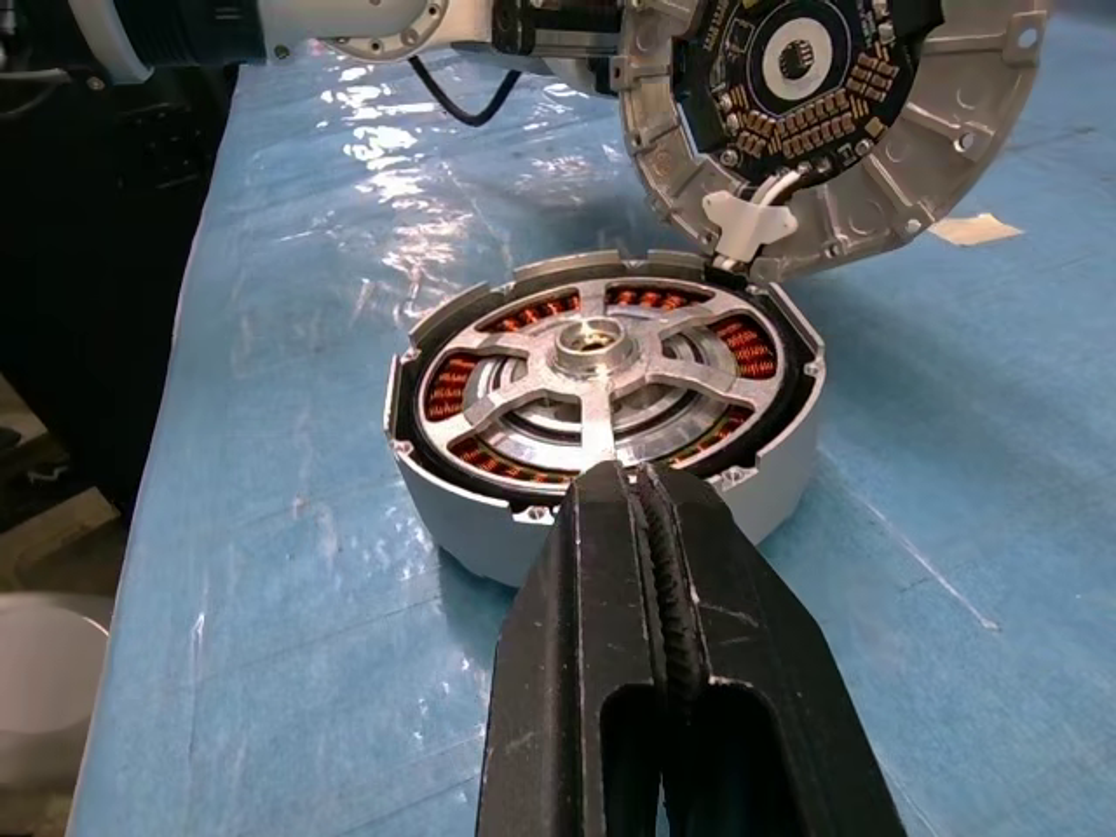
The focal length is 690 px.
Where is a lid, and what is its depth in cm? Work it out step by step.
Location: (804, 131)
Endpoints: (626, 140), (1005, 140)
Size in pixels = 1005 − 626 = 379 px
Actual size ≈ 9.0 cm
Depth = focal length × actual size ÷ size in pixels = 690 × 9.0 ÷ 379 = 16.4 cm
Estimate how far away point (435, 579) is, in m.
0.150
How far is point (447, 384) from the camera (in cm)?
15.2
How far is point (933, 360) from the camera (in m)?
0.188
